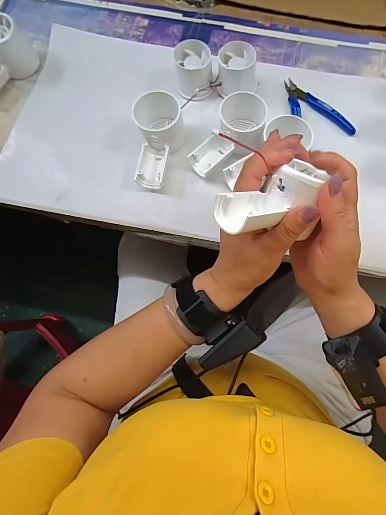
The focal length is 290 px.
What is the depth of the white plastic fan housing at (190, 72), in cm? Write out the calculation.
Opposite edges: (187, 39), (195, 95)
Real size: about 7.9 cm
Size in the image = sqrt((195 - 187)^2 + (95 - 39)^2) = 57 px
Distance from the camera = focal length * real size / size in the image = 290 * 7.9 / 57 = 40.2 cm
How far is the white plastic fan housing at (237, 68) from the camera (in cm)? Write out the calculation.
Opposite edges: (237, 40), (237, 92)
Real size: about 7.3 cm
Size in the image = 92 - 40 = 52 px
Distance from the camera = focal length * real size / size in the image = 290 * 7.3 / 52 = 40.7 cm
